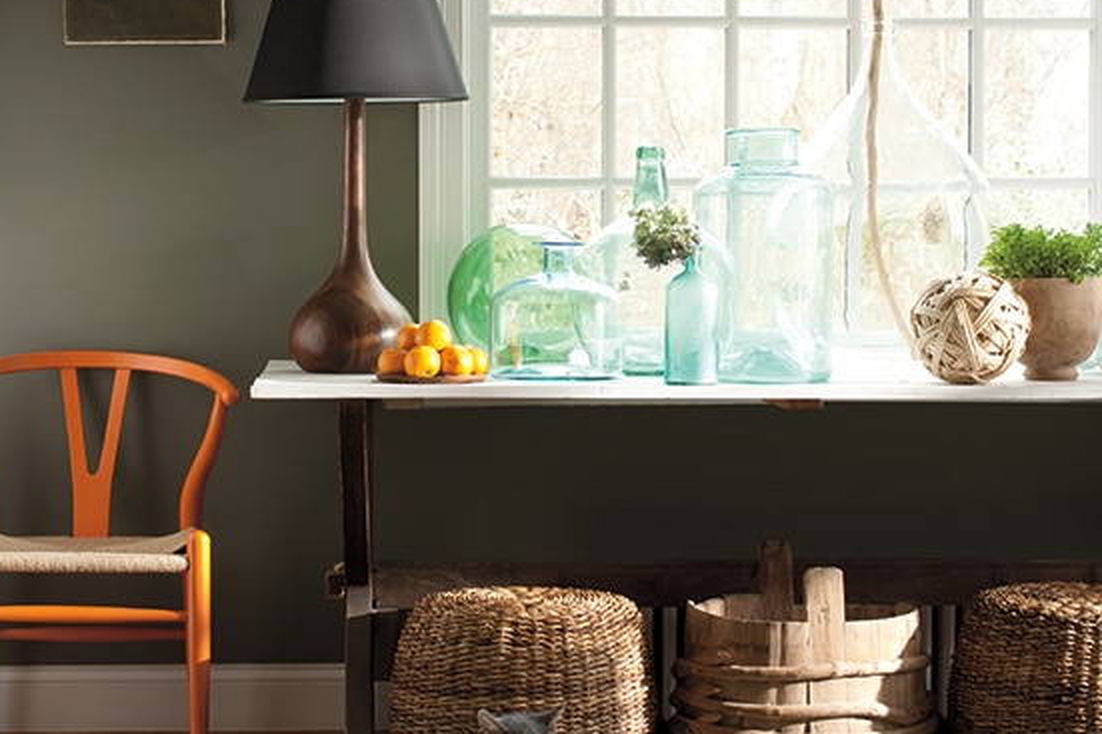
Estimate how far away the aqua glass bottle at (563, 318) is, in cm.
359.2
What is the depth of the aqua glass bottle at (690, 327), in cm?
347.5
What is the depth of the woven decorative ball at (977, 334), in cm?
344.5
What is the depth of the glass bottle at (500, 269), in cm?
387.1
